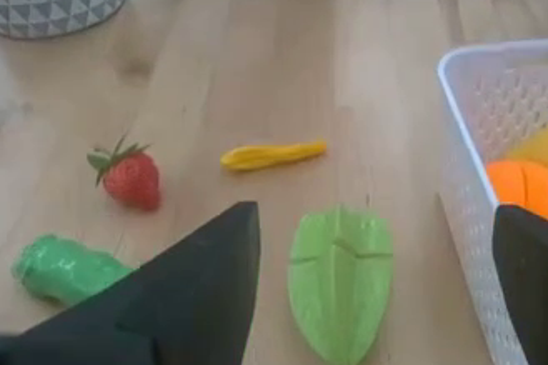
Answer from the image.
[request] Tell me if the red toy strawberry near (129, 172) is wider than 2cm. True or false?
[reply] True.
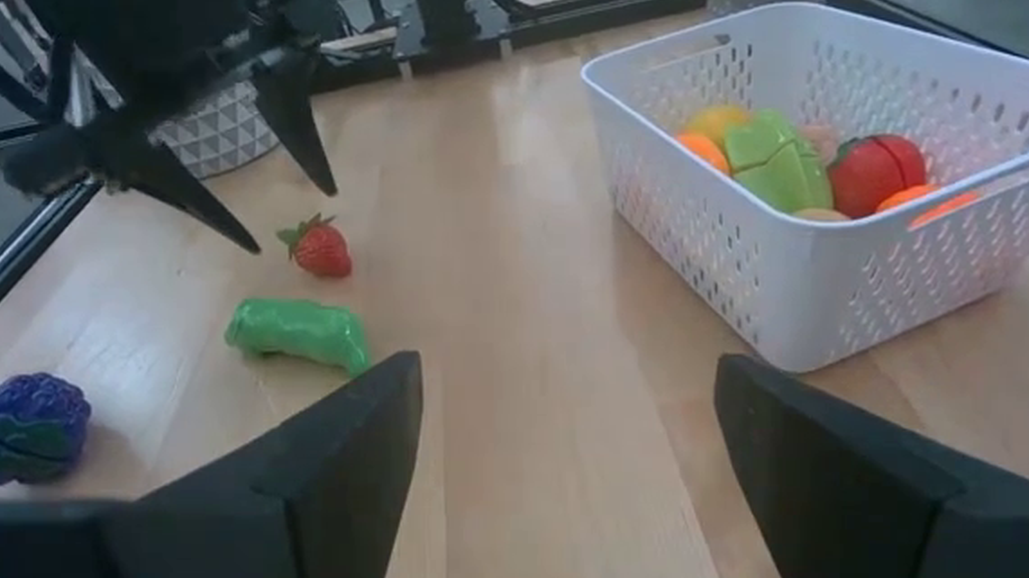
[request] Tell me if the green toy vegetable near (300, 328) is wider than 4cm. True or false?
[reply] False.
